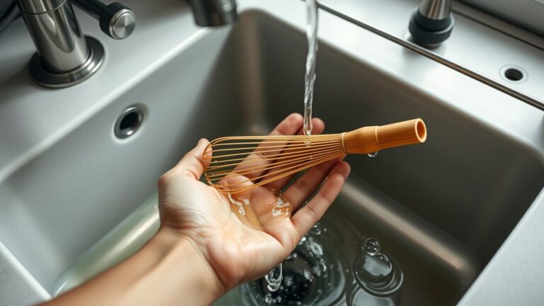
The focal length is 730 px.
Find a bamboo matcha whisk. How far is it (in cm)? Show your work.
Location: (297, 153)
Endpoints: (205, 170), (424, 129)
Size in pixels = sqrt((424 - 205)^2 + (170 - 129)^2) = 223 px
Physical size: about 18.7 cm
Distance from the camera = focal length * physical size / size in pixels = 730 * 18.7 / 223 = 61.2 cm
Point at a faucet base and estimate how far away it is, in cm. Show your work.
Location: (71, 74)
Endpoints: (34, 79), (103, 57)
Size in pixels = sqrt((103 - 34)^2 + (79 - 57)^2) = 72 px
Physical size: about 6.1 cm
Distance from the camera = focal length * physical size / size in pixels = 730 * 6.1 / 72 = 61.8 cm
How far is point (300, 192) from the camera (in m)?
0.619
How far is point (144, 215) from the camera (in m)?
0.699
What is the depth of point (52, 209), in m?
0.604
